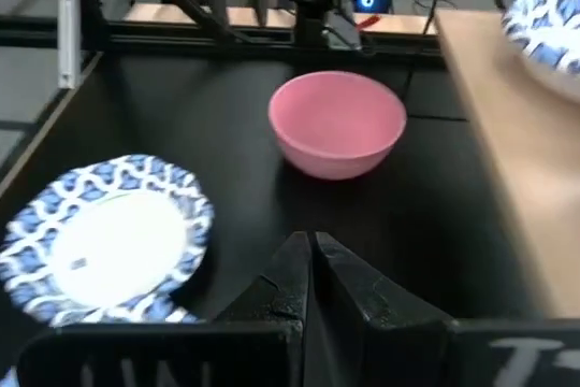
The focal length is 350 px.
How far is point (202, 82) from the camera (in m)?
0.55
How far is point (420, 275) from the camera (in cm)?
34.1
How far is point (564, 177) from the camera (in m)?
0.22
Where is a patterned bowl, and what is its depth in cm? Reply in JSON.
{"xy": [105, 245], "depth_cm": 35.0}
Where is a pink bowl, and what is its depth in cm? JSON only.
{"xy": [336, 113], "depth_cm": 45.4}
